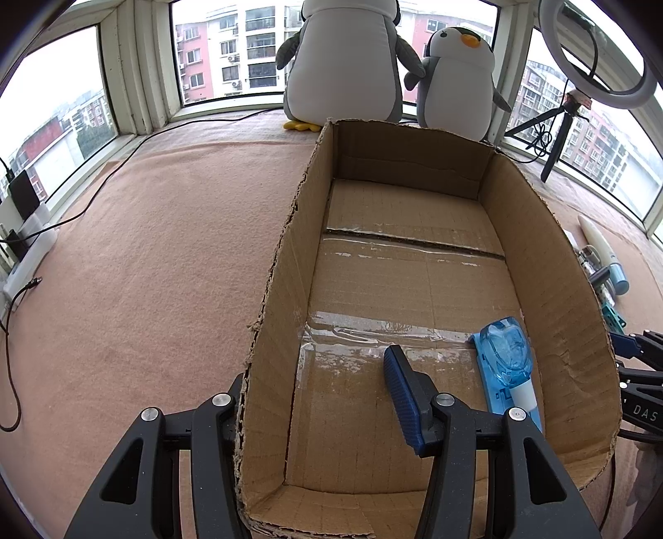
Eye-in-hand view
- For my depth test, please say which of point (180,138) and point (285,411) is the farther object.
= point (180,138)
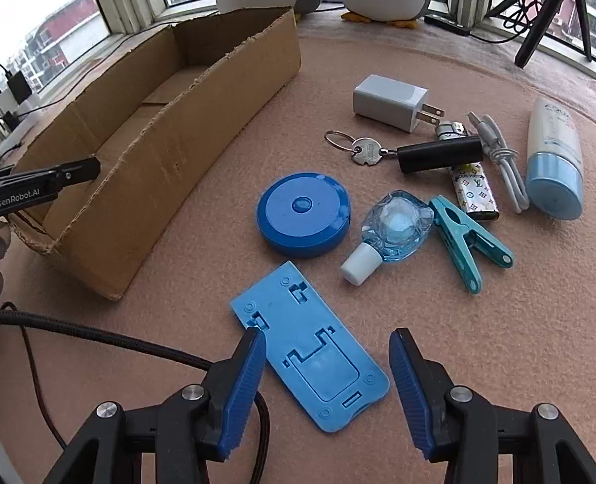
- For my depth test, please say which of point (570,400) and point (79,142) is the farther object.
= point (79,142)
